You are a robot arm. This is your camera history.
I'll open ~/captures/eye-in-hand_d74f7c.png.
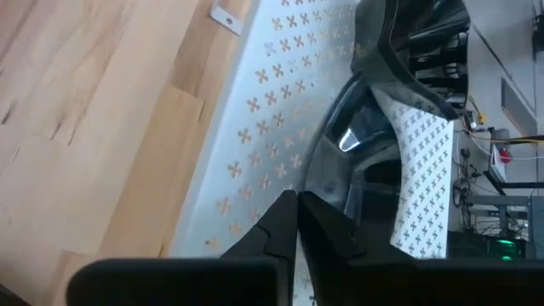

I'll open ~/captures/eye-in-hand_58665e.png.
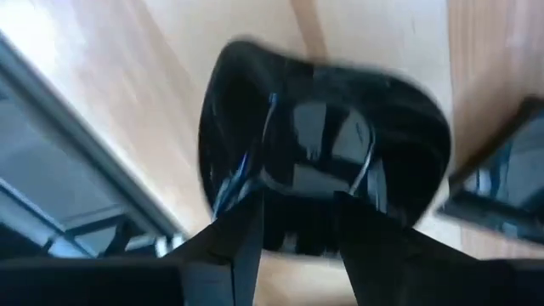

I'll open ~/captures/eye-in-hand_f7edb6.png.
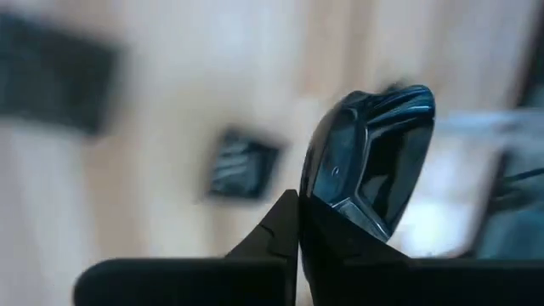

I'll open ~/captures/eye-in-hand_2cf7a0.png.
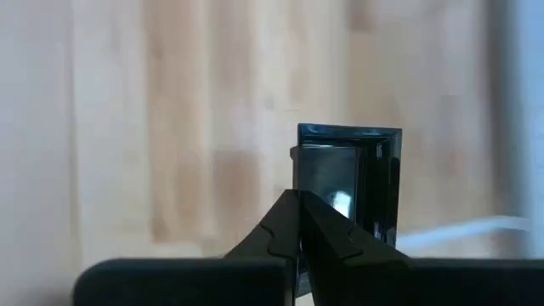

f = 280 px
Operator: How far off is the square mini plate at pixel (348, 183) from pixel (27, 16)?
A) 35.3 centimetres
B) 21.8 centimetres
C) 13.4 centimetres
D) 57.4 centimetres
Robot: B
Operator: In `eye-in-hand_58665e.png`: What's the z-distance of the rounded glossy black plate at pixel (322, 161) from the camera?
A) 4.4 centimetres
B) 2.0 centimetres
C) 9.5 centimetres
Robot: C
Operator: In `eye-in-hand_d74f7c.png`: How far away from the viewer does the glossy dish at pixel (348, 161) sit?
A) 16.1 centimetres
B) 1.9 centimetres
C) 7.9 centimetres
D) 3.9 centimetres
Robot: A
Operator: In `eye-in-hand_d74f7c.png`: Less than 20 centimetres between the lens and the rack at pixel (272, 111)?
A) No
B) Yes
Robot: B
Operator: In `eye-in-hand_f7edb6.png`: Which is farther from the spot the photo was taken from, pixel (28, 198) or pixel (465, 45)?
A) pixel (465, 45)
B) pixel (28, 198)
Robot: A
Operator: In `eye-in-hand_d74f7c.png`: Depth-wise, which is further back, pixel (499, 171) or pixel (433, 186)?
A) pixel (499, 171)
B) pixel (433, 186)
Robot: A
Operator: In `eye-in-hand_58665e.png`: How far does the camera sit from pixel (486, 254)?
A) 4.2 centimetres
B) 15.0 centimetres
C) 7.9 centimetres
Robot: B
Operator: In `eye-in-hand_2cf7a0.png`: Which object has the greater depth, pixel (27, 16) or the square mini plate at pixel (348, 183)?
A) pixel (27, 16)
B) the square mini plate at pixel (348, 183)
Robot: A
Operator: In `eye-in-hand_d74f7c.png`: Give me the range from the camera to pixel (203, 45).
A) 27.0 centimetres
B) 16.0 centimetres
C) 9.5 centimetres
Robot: A
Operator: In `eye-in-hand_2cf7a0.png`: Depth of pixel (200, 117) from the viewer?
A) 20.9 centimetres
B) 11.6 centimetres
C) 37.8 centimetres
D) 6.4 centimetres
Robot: A
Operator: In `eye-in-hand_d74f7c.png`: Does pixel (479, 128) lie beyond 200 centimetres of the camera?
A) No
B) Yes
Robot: B
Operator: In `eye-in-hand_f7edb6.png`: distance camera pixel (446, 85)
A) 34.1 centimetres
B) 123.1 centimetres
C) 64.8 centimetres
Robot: A
